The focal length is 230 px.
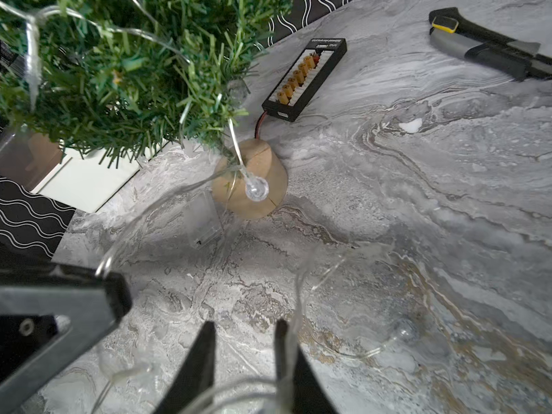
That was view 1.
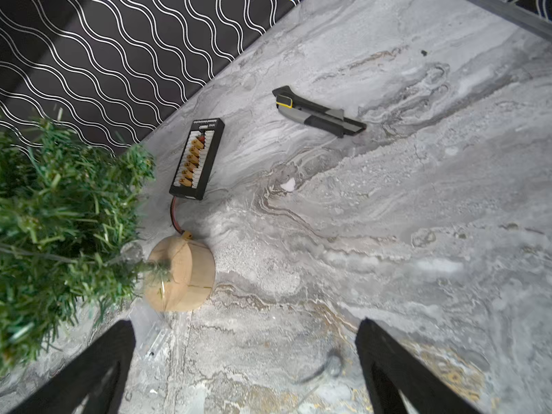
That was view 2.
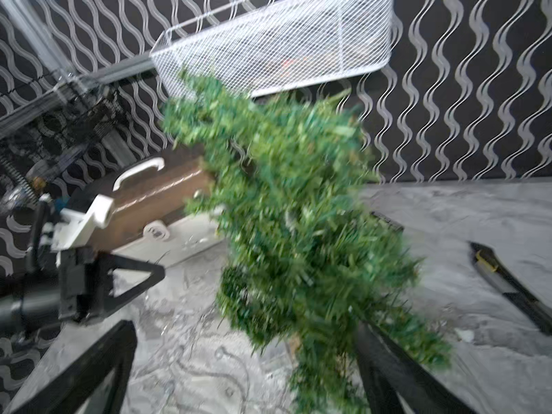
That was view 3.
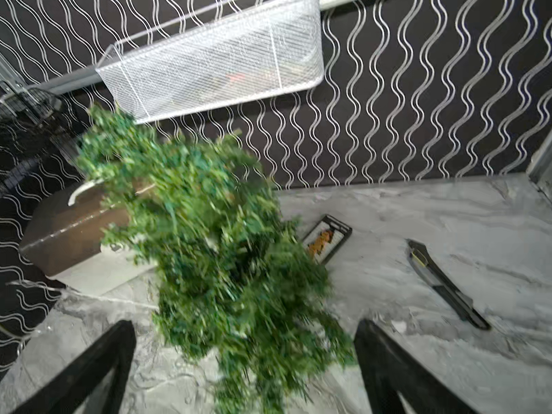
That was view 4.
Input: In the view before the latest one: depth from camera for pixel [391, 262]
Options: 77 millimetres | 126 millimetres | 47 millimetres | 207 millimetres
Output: 207 millimetres
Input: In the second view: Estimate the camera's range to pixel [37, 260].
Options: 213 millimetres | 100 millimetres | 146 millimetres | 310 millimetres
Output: 146 millimetres
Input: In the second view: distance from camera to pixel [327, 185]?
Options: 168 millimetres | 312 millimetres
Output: 312 millimetres
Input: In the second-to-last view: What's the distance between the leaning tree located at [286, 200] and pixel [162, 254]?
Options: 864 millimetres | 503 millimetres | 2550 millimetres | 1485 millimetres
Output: 503 millimetres
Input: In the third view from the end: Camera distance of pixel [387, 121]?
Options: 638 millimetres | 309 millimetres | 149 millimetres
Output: 309 millimetres
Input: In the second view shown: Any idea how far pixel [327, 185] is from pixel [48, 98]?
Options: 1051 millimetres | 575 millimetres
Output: 575 millimetres
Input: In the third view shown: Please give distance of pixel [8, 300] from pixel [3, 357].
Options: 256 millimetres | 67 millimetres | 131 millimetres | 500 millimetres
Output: 500 millimetres
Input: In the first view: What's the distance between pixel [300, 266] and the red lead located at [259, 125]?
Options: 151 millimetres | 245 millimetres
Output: 245 millimetres
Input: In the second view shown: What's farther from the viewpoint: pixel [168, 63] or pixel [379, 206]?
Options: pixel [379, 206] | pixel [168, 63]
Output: pixel [168, 63]
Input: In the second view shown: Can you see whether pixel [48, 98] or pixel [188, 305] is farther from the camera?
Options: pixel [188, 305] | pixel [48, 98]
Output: pixel [48, 98]
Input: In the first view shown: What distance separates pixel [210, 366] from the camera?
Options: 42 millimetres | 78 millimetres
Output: 78 millimetres
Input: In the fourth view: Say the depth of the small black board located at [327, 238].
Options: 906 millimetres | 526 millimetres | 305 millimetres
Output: 526 millimetres
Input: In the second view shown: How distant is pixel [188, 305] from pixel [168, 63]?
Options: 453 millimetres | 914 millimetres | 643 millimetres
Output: 453 millimetres
